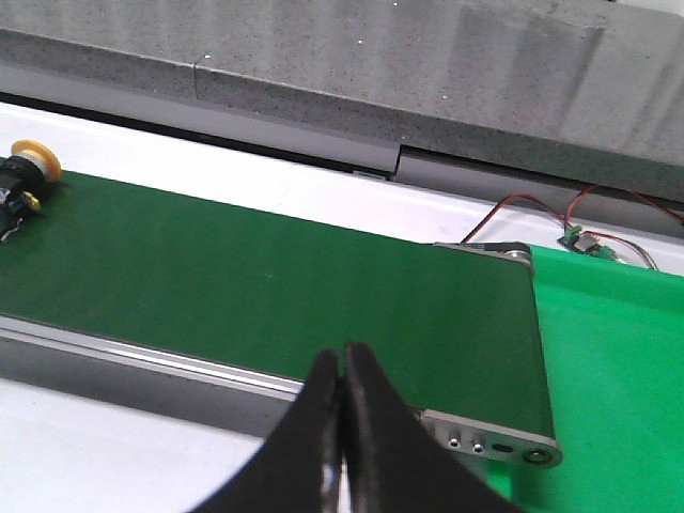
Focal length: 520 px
> Tell me if the surface at (42, 73) is farther away than the surface at (247, 395). Yes or no?
Yes.
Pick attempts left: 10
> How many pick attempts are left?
There are 10 pick attempts left.
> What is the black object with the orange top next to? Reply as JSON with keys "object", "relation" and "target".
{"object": "black object with orange top", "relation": "next to", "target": "dark green panel"}
> What is the direct line distance between the surface at (597, 285) and the spot at (19, 192) (centimetres)? Roughly is fine.
About 48cm.
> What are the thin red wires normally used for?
They are normally used to carry electricity.
> Quick one: the surface at (453, 283) nearer the lens than the surface at (44, 48)? Yes or no?
Yes.
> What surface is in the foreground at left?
It is a plain white surface.
> Can you tell how far the spot at (19, 192) is from the camera (centimetres)? Roughly is fine.
About 37cm.
